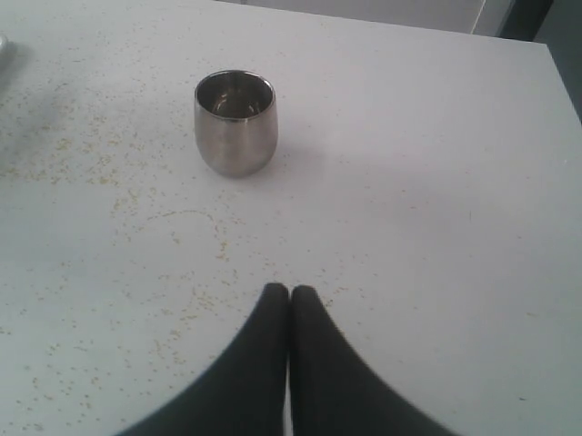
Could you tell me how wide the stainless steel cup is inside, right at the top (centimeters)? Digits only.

6.0

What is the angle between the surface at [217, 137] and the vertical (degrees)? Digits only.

2

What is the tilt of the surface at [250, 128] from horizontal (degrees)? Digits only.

84

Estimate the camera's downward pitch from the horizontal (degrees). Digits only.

53

